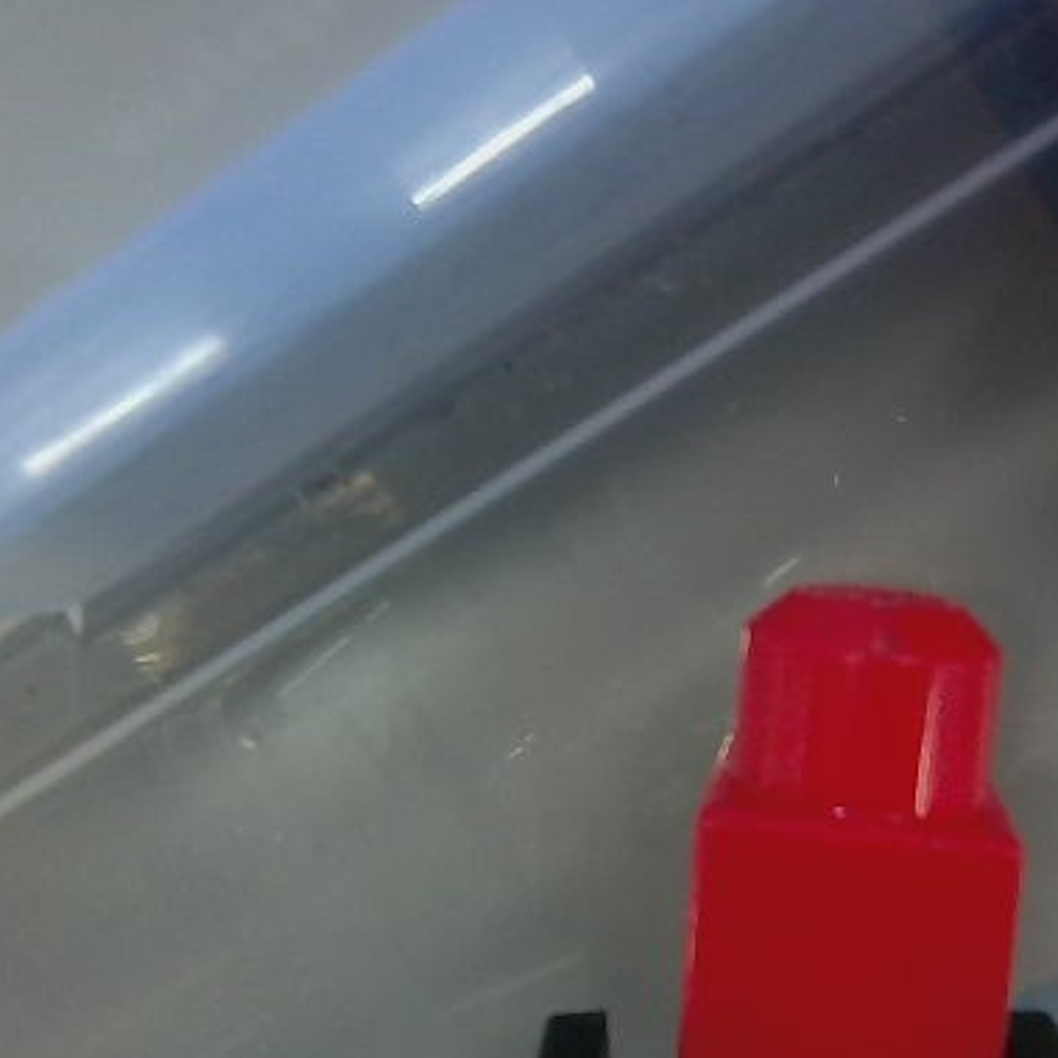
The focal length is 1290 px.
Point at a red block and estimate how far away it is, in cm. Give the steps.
Position in the image: (847, 989)
Opposite edges: (697, 873), (1014, 902)
Size in the image = sqrt((1014 - 697)^2 + (902 - 873)^2) = 318 px
Real size: about 2.9 cm
Distance from the camera = focal length * real size / size in the image = 1290 * 2.9 / 318 = 11.8 cm
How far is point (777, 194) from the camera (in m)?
0.146
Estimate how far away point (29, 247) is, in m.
0.158
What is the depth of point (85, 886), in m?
0.171
